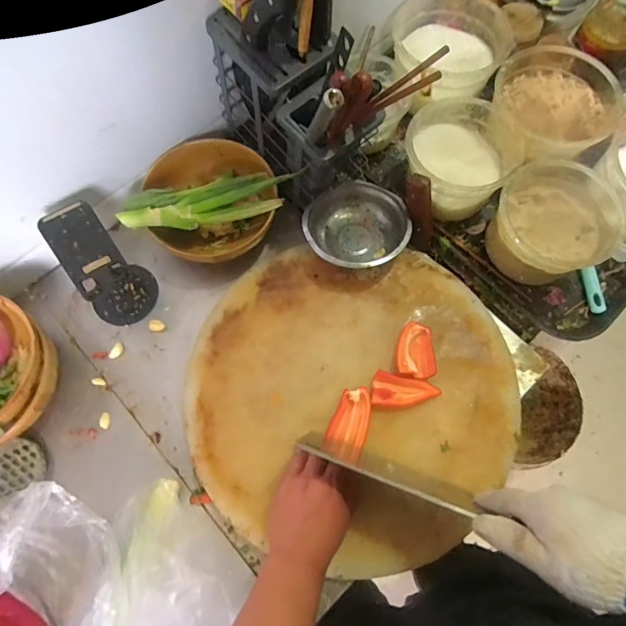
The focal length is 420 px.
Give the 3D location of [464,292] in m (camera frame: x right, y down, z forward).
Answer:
(0.208, -0.029, 0.576)

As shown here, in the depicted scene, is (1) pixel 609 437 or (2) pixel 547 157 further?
(1) pixel 609 437

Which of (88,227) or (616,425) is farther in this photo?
(616,425)

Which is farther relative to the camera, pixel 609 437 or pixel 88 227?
pixel 609 437

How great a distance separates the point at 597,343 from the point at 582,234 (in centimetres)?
99.3

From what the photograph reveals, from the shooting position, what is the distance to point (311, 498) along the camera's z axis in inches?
17.14

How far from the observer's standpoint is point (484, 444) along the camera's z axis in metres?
0.52

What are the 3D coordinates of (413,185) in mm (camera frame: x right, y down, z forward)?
(129, -165, 542)

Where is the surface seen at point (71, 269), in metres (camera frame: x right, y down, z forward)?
(-0.300, -0.054, 0.527)

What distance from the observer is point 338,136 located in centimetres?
49.0

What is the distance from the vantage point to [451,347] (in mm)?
558

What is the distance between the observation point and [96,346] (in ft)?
1.93

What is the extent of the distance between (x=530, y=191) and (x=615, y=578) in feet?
1.54

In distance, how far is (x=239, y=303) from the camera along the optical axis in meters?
0.59

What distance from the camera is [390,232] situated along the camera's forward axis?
0.61m

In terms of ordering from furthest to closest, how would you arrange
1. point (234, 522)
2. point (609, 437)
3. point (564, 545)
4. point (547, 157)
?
1. point (609, 437)
2. point (547, 157)
3. point (234, 522)
4. point (564, 545)

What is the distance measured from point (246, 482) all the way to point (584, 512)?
1.152 ft

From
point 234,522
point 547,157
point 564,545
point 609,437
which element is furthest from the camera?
point 609,437

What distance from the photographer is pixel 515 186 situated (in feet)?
1.91

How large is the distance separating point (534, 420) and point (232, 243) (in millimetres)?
987

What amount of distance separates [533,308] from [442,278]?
137mm

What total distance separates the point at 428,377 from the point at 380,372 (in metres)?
0.06

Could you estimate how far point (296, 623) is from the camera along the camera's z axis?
0.35 meters
